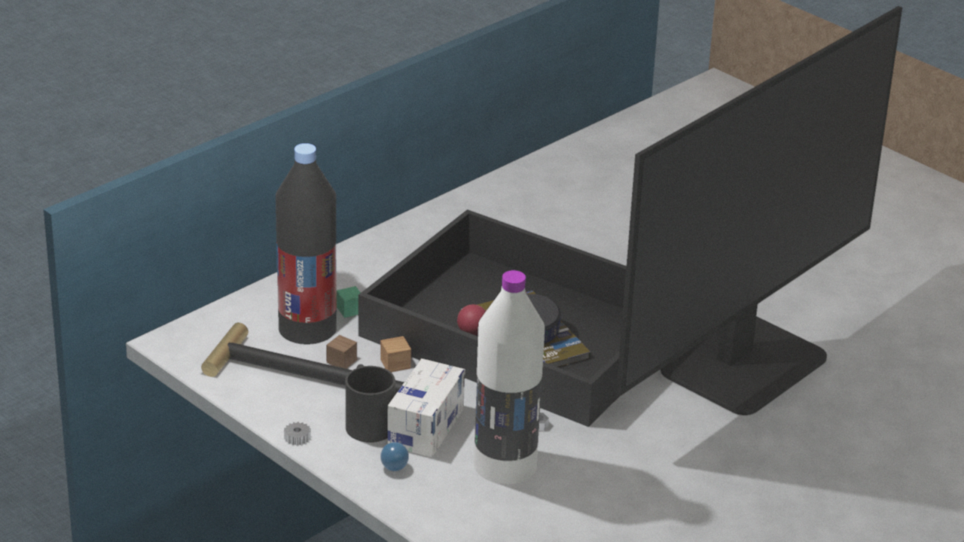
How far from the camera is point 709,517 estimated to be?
3029 mm

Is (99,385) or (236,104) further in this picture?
(236,104)

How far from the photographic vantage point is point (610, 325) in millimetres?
3406

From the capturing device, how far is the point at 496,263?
354.3 centimetres

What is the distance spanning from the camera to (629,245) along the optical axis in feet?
9.682

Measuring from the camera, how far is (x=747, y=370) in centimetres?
330.5

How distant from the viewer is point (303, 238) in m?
3.242

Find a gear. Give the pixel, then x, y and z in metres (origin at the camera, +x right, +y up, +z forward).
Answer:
(297, 433), at (-0.259, -0.228, 3.135)

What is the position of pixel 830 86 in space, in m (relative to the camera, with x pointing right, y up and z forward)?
(0.496, 0.263, 3.189)

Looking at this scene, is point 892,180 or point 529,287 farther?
point 892,180

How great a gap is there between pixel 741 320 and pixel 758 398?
12.0 cm

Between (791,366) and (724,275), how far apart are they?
23.2 cm

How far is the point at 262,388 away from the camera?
324.7 cm

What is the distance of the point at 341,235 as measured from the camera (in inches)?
150.77

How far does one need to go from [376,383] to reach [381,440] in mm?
83

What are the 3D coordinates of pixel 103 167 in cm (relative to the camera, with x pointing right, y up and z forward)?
(-88.3, 24.2, 522.6)

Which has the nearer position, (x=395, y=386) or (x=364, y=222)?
(x=395, y=386)

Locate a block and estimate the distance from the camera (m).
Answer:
(395,354), 3.274 m
